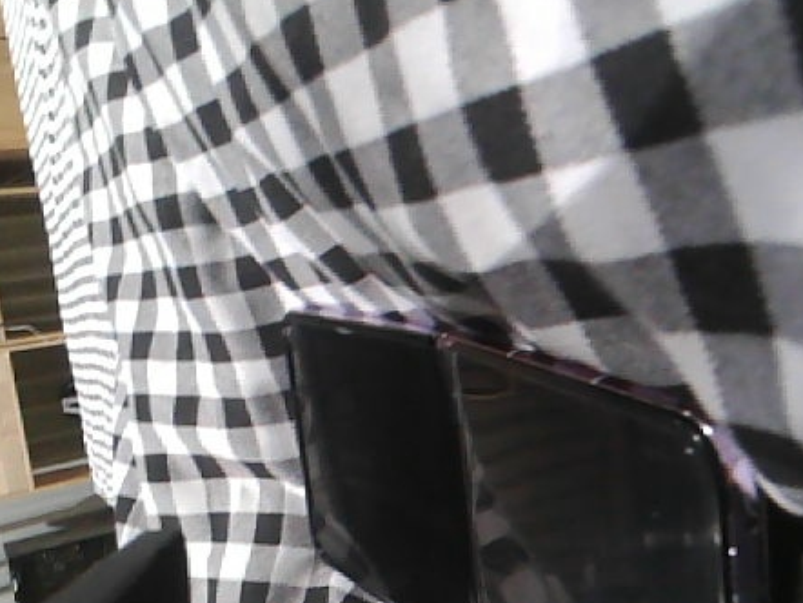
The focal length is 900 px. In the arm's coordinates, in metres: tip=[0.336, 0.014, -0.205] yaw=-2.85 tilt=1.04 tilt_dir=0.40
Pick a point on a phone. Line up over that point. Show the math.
Phone: at (605, 598)
Where the gripper would land: (616, 543)
Error right in the picture ~ 0.000 m
Error up in the picture ~ -0.009 m
Picture right, in the arm's axes = (cos(yaw), sin(yaw)) = (cos(-2.85), sin(-2.85)) = (-0.958, -0.287)
Picture up, in the arm's axes = (-sin(yaw), cos(yaw)) = (0.287, -0.958)
Move = error right * picture right + error up * picture up = 0.000 * (-0.958, -0.287) + (-0.009) * (0.287, -0.958) = (-0.003, 0.009) m
Goal = tip + move = (0.336, 0.014) + (-0.003, 0.009) = (0.333, 0.023) m
Length of the move = sqrt((-0.003)**2 + 0.009**2) = 0.009 m
Lined up before the move (within 0.02 m)? 0.009 < 0.02, so yes
